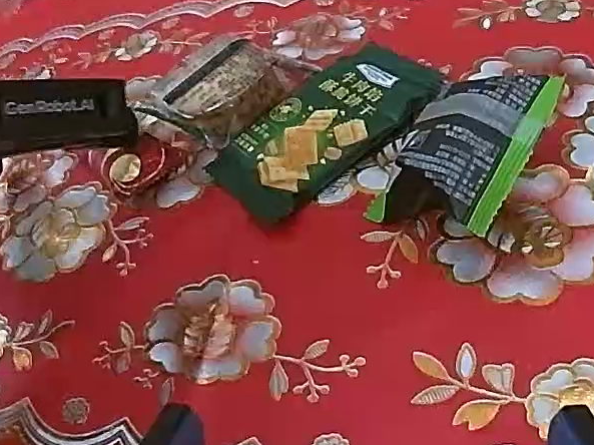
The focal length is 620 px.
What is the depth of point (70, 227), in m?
0.253
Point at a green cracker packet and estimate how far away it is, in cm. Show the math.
Position in the image: (373, 90)
Edge pixels: (234, 196), (412, 61)
Apparent span = sqrt((412 - 234)^2 + (196 - 61)^2) = 223 px
Real span ≈ 9.3 cm
Distance from the camera = focal length * real span / apparent span = 620 * 9.3 / 223 = 25.9 cm
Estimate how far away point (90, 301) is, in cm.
22.5
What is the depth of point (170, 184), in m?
0.254
